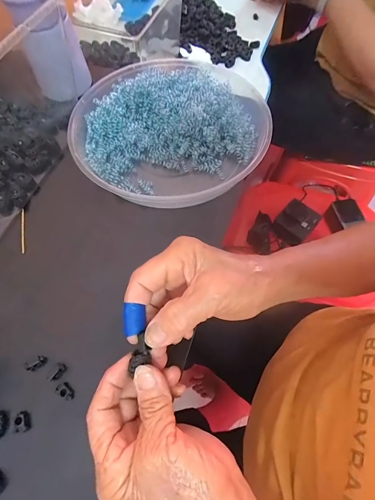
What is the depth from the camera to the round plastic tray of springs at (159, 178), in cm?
37.5
